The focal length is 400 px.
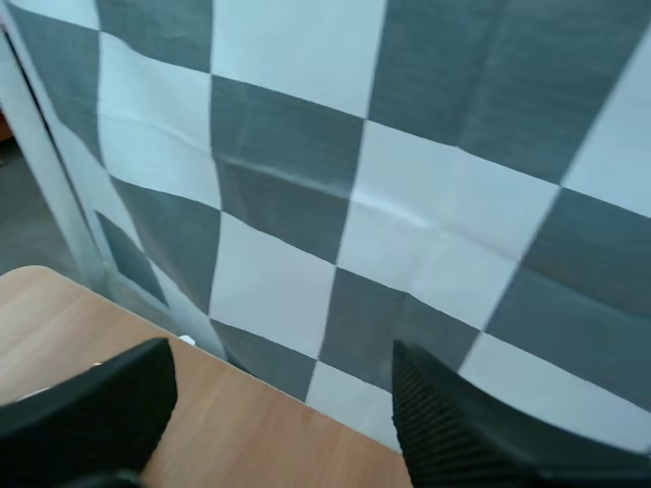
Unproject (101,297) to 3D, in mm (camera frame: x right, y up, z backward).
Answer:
(-369, -80, -637)

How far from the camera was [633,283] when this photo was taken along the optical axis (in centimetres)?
27.7

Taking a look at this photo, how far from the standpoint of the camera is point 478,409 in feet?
0.239

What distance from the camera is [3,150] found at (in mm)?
1988

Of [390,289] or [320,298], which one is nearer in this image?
[390,289]

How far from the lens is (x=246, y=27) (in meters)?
0.332

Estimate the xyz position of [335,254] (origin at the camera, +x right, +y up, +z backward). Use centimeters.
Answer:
(0.8, -0.7, -41.2)

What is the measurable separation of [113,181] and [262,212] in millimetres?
233

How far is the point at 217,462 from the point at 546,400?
37.7 centimetres

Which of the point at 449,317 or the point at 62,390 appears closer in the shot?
the point at 62,390

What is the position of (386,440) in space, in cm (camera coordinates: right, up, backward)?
(7.6, -25.1, -51.0)

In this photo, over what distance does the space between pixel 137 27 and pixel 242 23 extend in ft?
0.397

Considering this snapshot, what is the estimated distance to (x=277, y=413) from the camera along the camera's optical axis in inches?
20.79

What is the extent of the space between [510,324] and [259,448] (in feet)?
1.116

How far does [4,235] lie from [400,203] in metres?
1.902

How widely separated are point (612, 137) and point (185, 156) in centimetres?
38.9

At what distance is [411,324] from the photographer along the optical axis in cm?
41.0

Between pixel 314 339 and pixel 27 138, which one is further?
pixel 27 138

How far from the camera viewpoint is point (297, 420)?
0.524 meters

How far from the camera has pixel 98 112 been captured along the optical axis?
0.459 meters

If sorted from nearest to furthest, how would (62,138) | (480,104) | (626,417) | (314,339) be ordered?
(480,104) → (626,417) → (314,339) → (62,138)

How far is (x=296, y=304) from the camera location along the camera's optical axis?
47.6 centimetres

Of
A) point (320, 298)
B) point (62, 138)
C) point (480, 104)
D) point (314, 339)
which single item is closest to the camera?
point (480, 104)
